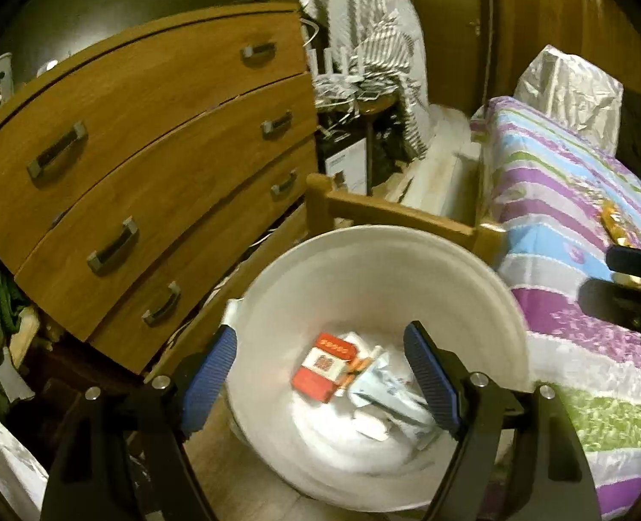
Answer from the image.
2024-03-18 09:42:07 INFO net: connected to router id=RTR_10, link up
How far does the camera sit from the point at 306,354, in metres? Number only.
0.341
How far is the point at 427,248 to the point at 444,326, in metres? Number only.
0.100
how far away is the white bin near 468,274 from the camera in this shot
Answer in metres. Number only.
0.220
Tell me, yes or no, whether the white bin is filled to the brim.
No, it isn't.
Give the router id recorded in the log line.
RTR_10
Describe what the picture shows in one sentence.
A gripper reaches over a white bin holding a small red box and some crumpled trash, with a wooden dresser on the left and a colorful striped cloth on the right.
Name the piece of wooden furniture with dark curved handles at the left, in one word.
Dresser
